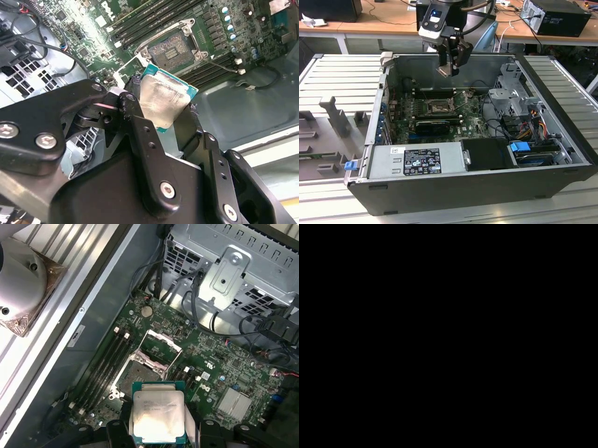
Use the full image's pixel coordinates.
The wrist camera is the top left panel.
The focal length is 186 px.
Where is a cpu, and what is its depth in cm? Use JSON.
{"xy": [161, 100], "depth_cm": 14.5}
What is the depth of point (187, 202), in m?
0.07
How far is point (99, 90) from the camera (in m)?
0.10
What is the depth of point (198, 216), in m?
0.07
